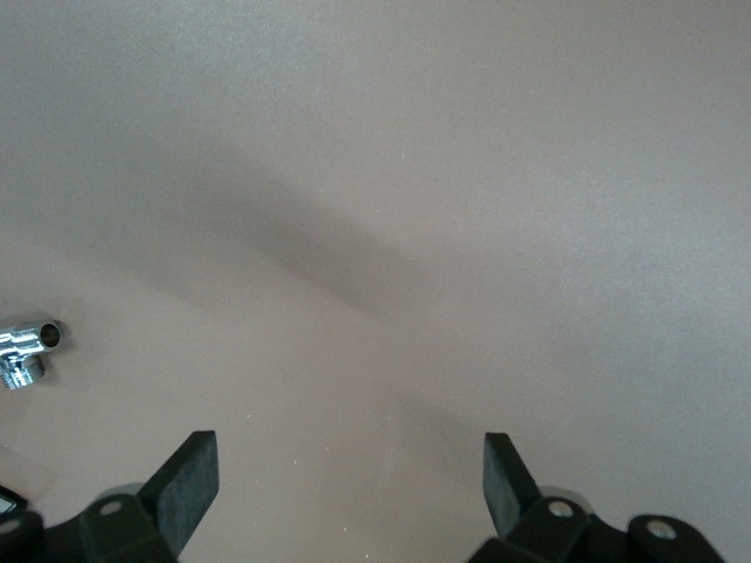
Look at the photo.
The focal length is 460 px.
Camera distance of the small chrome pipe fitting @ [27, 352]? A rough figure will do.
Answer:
10 inches
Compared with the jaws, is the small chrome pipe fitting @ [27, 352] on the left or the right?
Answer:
left
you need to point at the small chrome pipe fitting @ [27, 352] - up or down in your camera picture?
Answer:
up
